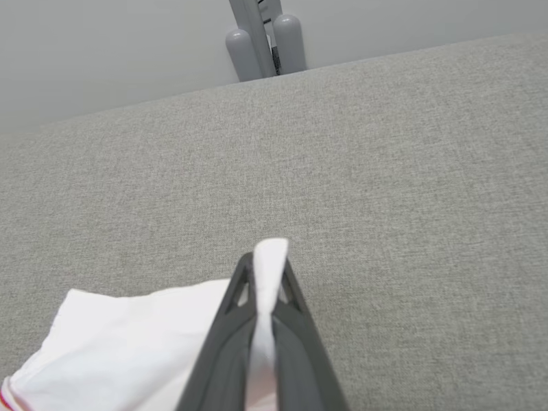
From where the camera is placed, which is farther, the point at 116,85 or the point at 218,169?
the point at 116,85

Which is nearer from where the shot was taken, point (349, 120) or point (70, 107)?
point (349, 120)

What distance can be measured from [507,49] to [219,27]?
0.370 meters

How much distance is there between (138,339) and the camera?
108 mm

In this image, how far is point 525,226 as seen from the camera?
17.5cm

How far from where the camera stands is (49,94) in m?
0.576

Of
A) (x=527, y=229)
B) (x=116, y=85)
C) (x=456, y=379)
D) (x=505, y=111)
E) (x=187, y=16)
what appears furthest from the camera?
(x=116, y=85)

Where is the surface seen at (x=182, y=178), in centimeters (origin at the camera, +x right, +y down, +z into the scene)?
(-6.2, -1.9, 22.5)

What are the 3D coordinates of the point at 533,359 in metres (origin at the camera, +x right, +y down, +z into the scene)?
(0.112, 0.066, 0.147)

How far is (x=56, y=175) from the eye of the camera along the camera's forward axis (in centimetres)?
24.9

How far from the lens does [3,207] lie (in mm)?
242

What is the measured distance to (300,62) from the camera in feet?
1.776

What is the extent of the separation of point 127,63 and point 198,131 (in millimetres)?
373

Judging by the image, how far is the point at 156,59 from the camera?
0.520 meters

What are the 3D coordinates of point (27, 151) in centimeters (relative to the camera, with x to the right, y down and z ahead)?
(-21.2, -4.6, 27.6)

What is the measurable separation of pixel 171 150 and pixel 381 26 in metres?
0.408

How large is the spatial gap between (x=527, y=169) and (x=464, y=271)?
7.5cm

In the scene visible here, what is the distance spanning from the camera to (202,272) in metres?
0.187

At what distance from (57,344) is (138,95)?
55.1 cm

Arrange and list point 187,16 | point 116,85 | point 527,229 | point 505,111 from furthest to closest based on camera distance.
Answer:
point 116,85 → point 187,16 → point 505,111 → point 527,229

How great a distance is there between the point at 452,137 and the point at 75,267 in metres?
0.244

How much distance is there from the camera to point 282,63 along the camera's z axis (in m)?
0.542

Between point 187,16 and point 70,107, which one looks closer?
point 187,16
